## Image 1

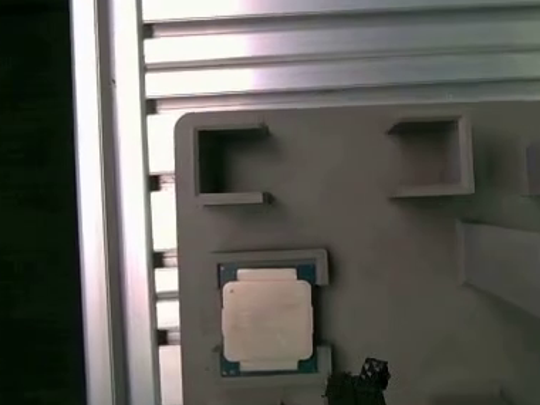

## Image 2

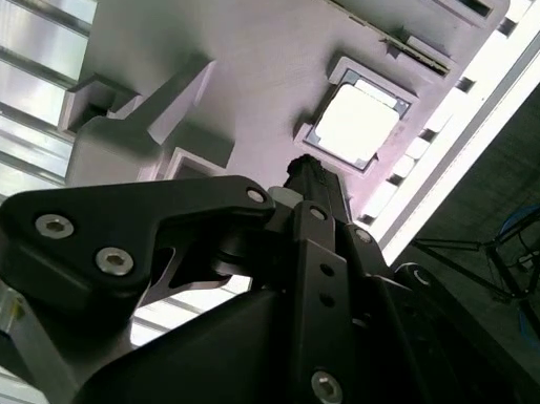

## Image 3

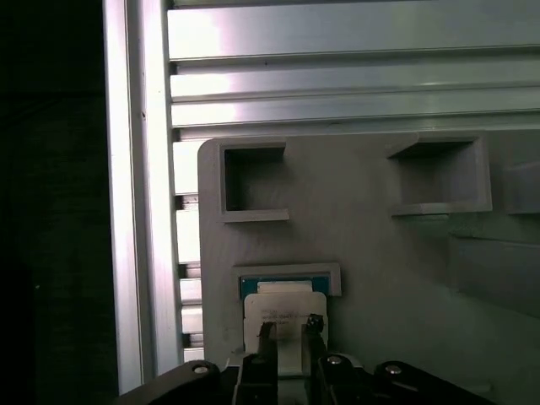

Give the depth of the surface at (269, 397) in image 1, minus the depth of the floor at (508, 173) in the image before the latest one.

-35.8 inches

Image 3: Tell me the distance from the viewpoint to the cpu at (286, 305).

Approximately 6.8 inches

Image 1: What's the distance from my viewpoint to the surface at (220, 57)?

Approximately 11.7 inches

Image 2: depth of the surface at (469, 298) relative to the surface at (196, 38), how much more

Approximately 46.4 inches

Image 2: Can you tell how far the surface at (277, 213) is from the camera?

Approximately 4.9 inches

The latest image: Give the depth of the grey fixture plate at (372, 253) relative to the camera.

Approximately 7.5 inches

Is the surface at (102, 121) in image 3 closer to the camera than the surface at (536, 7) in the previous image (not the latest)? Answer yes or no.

No

